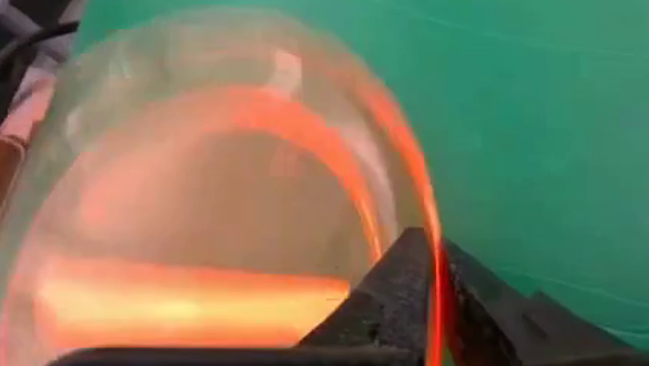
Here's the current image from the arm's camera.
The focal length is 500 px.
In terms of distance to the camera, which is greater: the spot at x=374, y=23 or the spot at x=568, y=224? the spot at x=374, y=23
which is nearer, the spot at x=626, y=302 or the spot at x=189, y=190 the spot at x=626, y=302
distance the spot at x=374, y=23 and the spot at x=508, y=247 0.084 meters
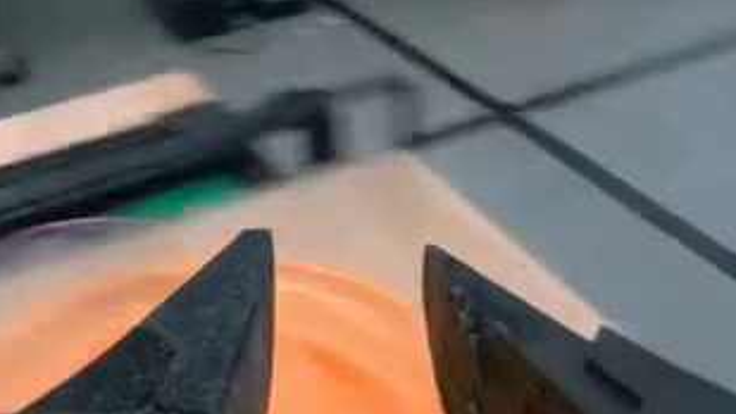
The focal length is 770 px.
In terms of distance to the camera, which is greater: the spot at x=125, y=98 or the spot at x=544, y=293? the spot at x=125, y=98
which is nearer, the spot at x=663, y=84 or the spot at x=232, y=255 the spot at x=232, y=255
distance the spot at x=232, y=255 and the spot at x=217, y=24 2.756 meters
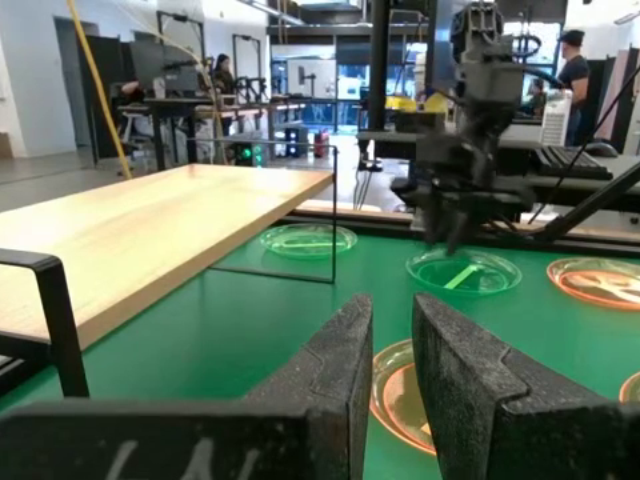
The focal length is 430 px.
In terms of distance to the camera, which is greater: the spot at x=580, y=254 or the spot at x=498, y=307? the spot at x=580, y=254
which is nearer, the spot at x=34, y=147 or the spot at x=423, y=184 the spot at x=423, y=184
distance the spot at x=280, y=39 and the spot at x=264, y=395 4.823 meters
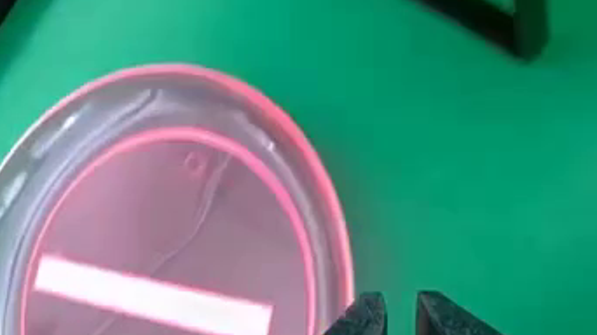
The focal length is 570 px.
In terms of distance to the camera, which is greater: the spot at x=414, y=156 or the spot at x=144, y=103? the spot at x=144, y=103
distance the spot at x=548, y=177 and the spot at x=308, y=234 0.073 meters
